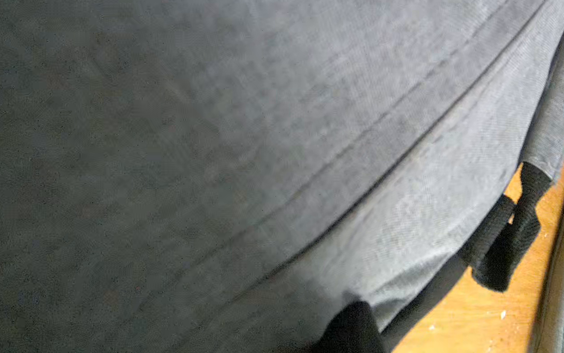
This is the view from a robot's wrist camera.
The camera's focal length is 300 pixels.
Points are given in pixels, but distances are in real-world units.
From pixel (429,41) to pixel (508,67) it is five centimetres.
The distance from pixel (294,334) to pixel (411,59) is seven centimetres.
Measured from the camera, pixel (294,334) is eight centimetres away.
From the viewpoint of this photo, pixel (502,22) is eight centimetres away.
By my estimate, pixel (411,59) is six centimetres from the camera.
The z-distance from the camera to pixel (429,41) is six centimetres.
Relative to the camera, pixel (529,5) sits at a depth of eight centimetres.
